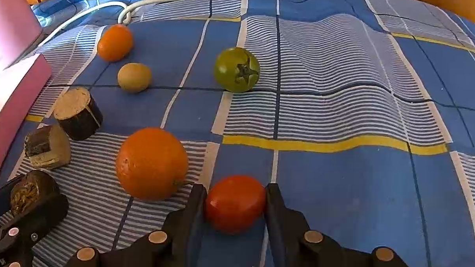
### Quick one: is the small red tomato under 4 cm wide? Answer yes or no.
yes

